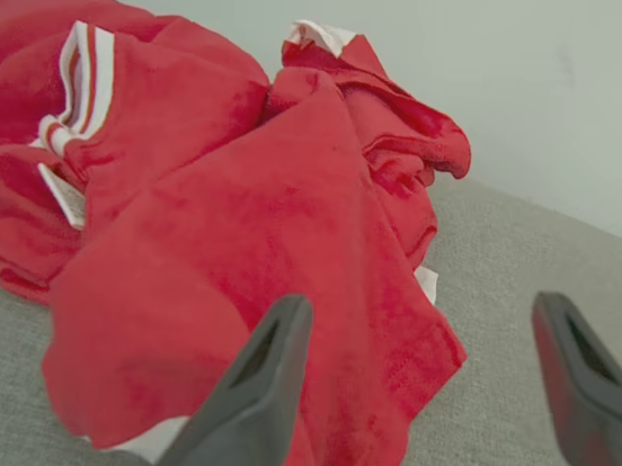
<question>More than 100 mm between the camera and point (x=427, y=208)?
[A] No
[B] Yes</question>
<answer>B</answer>
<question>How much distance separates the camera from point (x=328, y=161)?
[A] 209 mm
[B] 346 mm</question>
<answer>A</answer>
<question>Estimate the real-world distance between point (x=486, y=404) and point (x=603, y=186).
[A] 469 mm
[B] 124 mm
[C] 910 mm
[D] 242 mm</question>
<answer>A</answer>
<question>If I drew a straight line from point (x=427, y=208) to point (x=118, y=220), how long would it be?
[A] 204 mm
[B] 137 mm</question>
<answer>B</answer>
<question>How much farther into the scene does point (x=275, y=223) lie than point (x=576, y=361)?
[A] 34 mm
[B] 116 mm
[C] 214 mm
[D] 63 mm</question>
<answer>B</answer>
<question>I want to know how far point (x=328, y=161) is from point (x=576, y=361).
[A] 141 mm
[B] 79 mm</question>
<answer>A</answer>
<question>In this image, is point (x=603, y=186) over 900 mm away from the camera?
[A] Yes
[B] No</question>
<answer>B</answer>
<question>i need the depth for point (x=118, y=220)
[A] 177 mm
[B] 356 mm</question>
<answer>A</answer>
